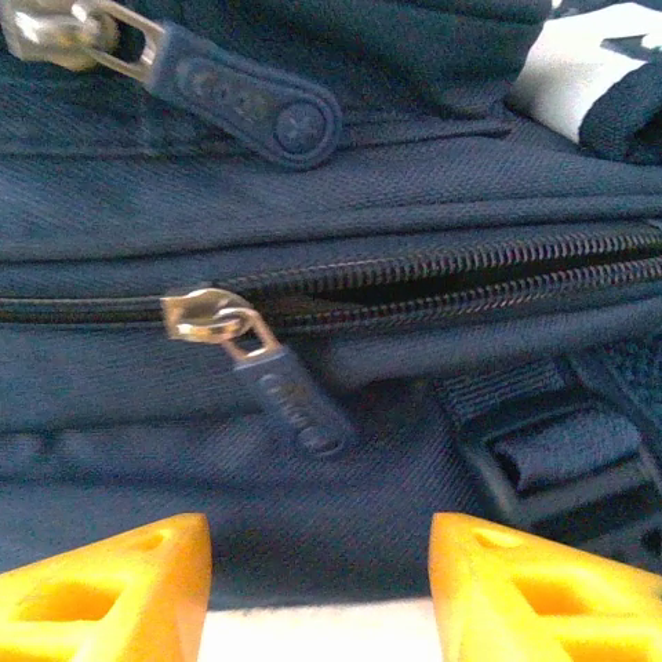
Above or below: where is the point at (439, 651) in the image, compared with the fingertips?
below
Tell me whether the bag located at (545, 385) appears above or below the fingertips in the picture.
above
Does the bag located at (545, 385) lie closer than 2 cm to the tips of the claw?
nope
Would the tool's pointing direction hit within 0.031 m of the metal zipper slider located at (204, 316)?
nope
